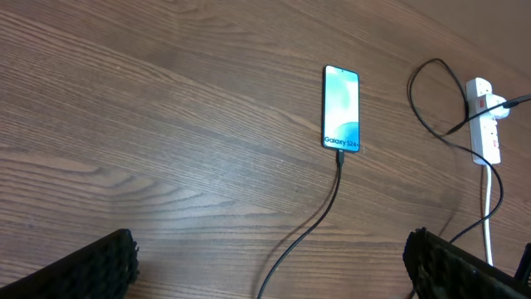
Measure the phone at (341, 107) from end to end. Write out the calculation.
Actual span ≈ 15.4 cm
Endpoints: (341, 68), (341, 149)
Apparent span = 149 - 68 = 81 px
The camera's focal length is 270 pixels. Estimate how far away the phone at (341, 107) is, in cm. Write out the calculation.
Depth = focal length · actual span / apparent span = 270 · 15.4 / 81 = 51.3 cm
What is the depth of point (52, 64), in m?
0.342
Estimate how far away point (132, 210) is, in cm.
34.3
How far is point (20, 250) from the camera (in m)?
0.295
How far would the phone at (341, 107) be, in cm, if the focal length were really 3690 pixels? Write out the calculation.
Depth = focal length · actual span / apparent span = 3690 · 15.4 / 81 = 701.6 cm
